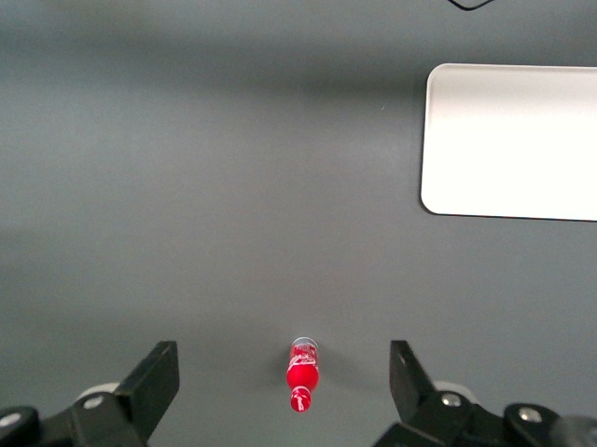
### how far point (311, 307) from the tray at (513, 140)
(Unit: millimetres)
around 471 millimetres

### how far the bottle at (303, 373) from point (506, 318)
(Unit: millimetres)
around 389 millimetres

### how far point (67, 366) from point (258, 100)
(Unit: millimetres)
around 625 millimetres

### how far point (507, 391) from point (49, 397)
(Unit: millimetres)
around 874 millimetres

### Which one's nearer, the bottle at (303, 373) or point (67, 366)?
the bottle at (303, 373)

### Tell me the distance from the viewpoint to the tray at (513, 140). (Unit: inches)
around 24.9 inches

